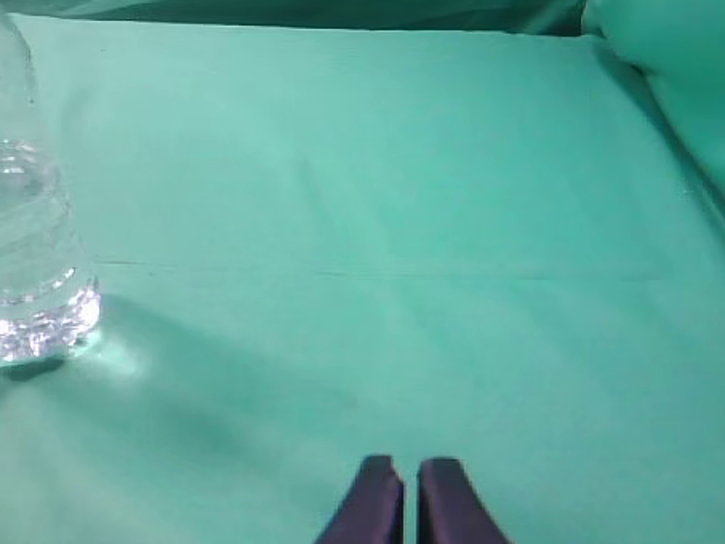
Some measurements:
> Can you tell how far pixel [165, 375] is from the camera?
330 millimetres
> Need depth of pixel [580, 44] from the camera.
625 millimetres
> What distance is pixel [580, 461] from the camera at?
288 millimetres
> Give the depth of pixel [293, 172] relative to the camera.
467 millimetres
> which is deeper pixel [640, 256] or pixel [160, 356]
Pixel [640, 256]
